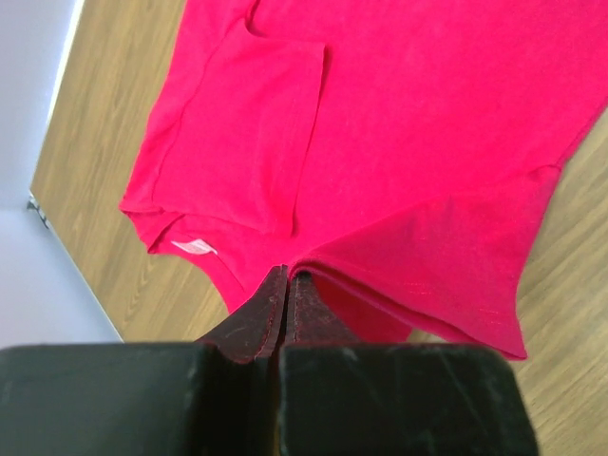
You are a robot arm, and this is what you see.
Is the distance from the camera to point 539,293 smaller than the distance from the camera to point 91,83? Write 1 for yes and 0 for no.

1

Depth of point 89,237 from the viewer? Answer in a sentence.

Point 89,237 sits about 50.3 cm away.

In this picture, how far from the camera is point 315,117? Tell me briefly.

Approximately 29.8 cm.

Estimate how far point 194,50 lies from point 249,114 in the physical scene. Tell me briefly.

Looks like 10.1 cm.

